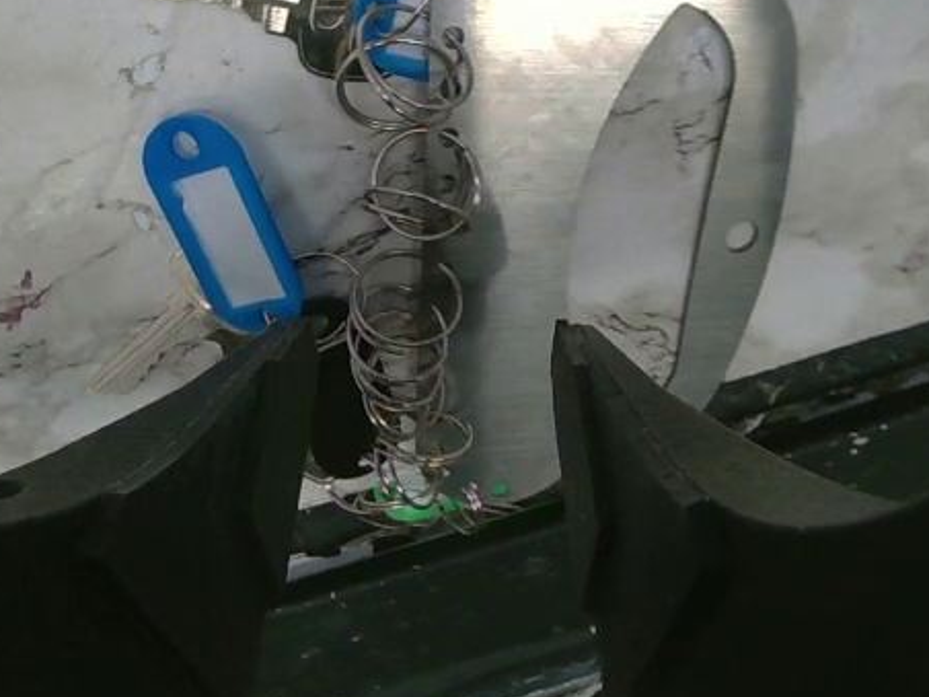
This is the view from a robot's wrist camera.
Q1. Which answer, left or right, is the true side of the gripper where the blue tag at (223, 221) sits in the camera view?
A1. left

Q2. Of the two sideways gaps around the blue tag at (223, 221), is the gap to the left border the smaller one?
A2. yes

